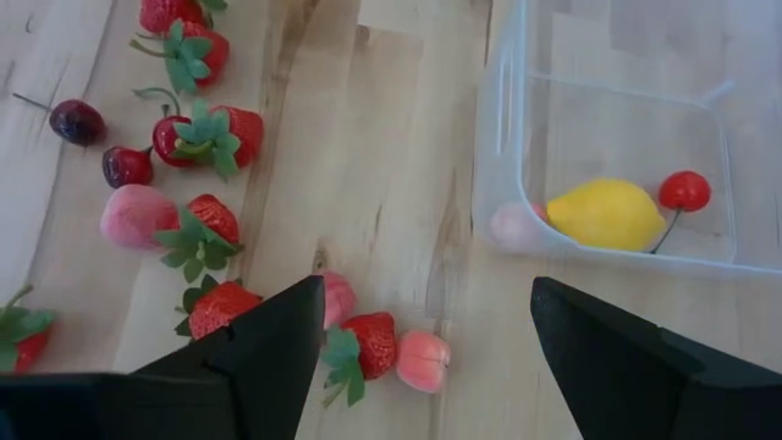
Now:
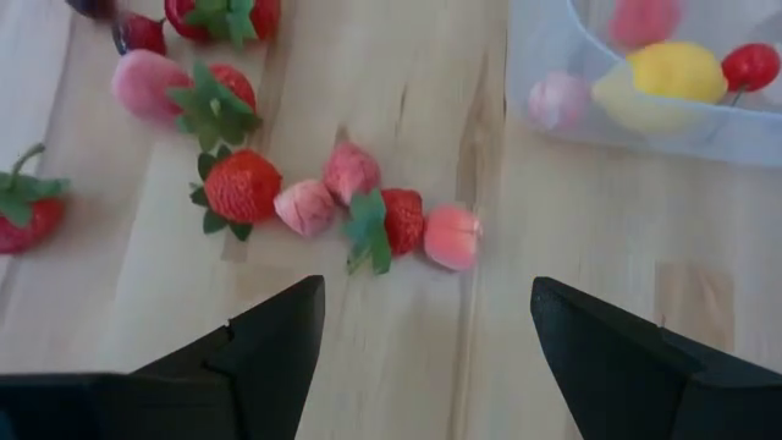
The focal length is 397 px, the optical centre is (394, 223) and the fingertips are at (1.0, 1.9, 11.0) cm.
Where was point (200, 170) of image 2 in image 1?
[185, 305]
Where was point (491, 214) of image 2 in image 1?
[459, 331]
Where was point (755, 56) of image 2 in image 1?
[688, 186]
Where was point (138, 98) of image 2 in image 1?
[127, 237]
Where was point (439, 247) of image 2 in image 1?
[409, 372]
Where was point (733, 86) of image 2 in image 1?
[672, 207]
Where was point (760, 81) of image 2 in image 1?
[695, 205]
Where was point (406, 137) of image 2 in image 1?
[379, 257]
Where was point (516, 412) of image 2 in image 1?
out of view
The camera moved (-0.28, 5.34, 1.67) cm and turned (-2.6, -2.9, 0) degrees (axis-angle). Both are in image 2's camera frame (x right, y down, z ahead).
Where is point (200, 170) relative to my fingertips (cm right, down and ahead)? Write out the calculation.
Match in image 1: (185, 305)
Lens distortion: small
With the camera's turn undone = (185, 305) rotated by (2.6, 2.9, 0) degrees = (212, 285)
Disparity in y = 285 - 170 = 115 px
Pixels from centre = 285 - 223 = 62 px
Depth = (focal length * move down - pixels from centre * move ahead) / disparity = (397 * 5.34 - 62 * 1.67) / 115 = (2119.98 - 103.54) / 115 = 2016.44 / 115 = 17.5 cm
Right of the camera = (x - centre x) * depth / focal length = (200 - 394) * 17.5 / 397 = -8.6 cm
Down from the camera = (y - centre y) * depth / focal length = (170 - 223) * 17.5 / 397 = -2.3 cm
From the fingertips = (right, down, depth) - fingertips = (-8.6, -2.3, 17.5) - (1.0, 1.9, 11.0) = (-9.6, -4.2, 6.5) cm
Between the fingers? no
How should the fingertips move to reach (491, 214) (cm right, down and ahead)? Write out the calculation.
Match in image 1: (459, 331)
Lens distortion: small
With the camera's turn undone = (459, 331) rotated by (2.6, 2.9, 0) degrees = (479, 313)
Disparity in y = 313 - 214 = 99 px
Pixels from centre = 313 - 223 = 90 px
Depth = (focal length * move down - pixels from centre * move ahead) / disparity = (397 * 5.34 - 90 * 1.67) / 99 = (2119.98 - 150.3) / 99 = 1969.68 / 99 = 19.9 cm
Right of the camera = (x - centre x) * depth / focal length = (491 - 394) * 19.9 / 397 = 4.9 cm
Down from the camera = (y - centre y) * depth / focal length = (214 - 223) * 19.9 / 397 = -0.5 cm
From the fingertips = (right, down, depth) - fingertips = (4.9, -0.5, 19.9) - (1.0, 1.9, 11.0) = (3.9, -2.4, 8.9) cm
Between the fingers? no
